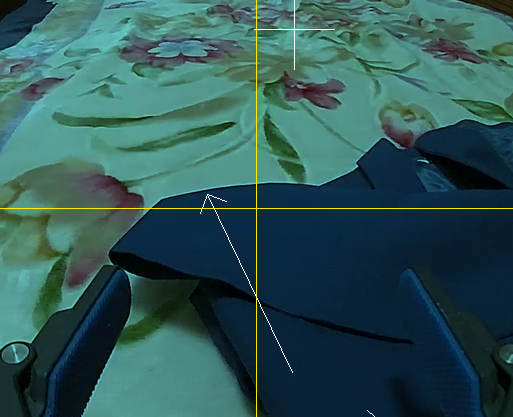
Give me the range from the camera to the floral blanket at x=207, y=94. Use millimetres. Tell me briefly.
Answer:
About 451 millimetres from the camera.
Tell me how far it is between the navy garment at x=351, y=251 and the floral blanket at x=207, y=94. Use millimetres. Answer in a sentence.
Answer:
It comes to 314 millimetres.
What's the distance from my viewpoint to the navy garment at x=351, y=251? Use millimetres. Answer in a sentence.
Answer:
It's roughly 195 millimetres from the lens.
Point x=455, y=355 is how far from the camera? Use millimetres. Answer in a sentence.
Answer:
The camera is 76 millimetres from point x=455, y=355.
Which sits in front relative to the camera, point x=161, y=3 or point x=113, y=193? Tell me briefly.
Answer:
Point x=113, y=193, by the look of it.
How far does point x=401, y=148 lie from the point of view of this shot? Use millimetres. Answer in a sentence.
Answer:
I'd estimate 376 millimetres.
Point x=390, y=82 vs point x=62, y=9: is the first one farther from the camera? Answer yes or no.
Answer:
No
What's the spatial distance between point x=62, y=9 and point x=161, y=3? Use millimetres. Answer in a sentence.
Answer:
I'd say 279 millimetres.
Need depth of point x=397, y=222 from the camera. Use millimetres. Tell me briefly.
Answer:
Somewhere near 205 millimetres.
